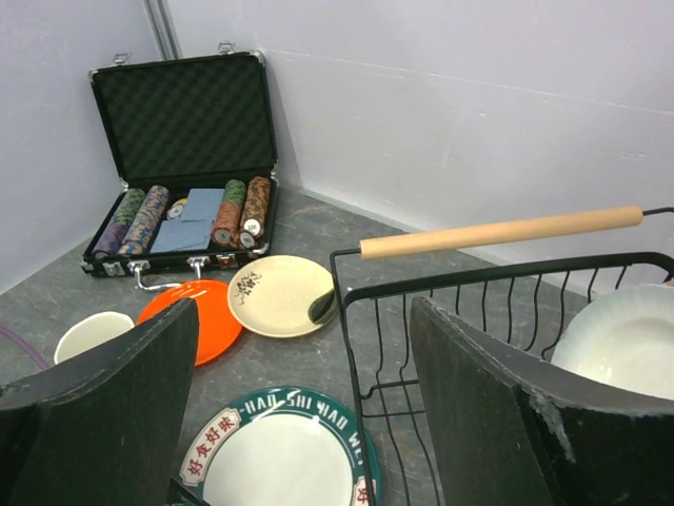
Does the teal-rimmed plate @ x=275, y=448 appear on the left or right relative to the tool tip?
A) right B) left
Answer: B)
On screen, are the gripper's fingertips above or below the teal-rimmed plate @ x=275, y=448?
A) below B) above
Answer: B)
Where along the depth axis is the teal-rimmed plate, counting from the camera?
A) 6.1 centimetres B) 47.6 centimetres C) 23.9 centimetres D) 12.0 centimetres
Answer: B)
